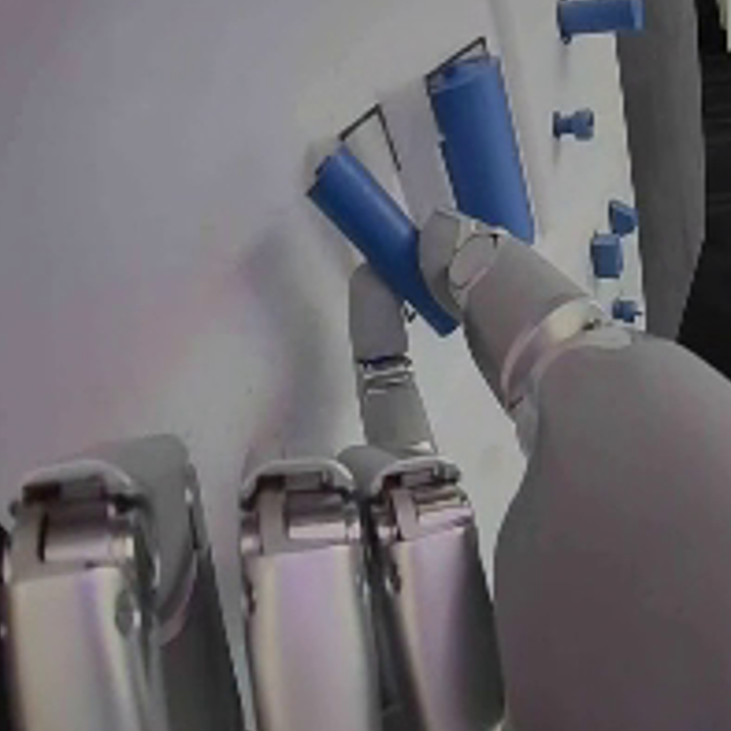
Input: The block near (476, 128) is it farther from camera than the surface at (128, 79)?
Output: yes
Input: How far is the surface at (176, 87) from me, looking through this camera?
Output: 11.7 centimetres
Input: 7 centimetres — is the surface at (484, 153) closer than that to the camera?
Output: no
